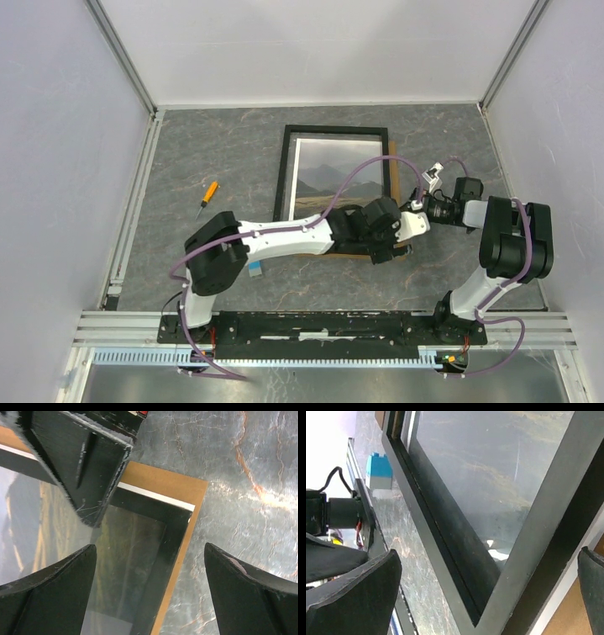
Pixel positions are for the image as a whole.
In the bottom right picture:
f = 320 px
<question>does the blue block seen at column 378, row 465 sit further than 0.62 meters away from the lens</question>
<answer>No.</answer>
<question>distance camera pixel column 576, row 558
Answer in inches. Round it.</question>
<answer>6 inches.</answer>
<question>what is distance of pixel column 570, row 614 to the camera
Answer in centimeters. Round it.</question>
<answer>16 centimeters.</answer>
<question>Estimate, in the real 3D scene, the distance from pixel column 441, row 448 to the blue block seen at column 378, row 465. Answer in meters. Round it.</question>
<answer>0.20 meters.</answer>
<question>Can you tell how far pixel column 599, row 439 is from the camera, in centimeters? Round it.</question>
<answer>12 centimeters.</answer>
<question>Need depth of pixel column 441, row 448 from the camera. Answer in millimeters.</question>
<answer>306 millimeters.</answer>
